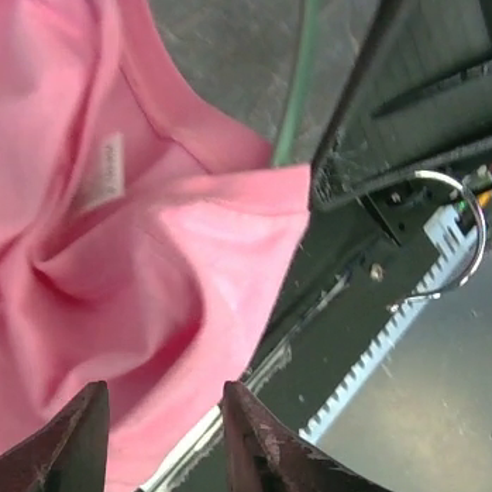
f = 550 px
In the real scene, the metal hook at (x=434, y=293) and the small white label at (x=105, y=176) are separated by 311 mm, point to point.
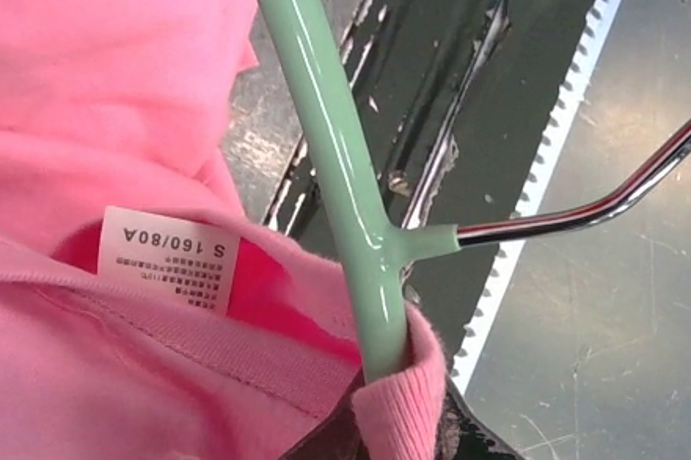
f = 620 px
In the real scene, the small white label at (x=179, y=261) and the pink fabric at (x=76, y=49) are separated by 70 mm, point to point.
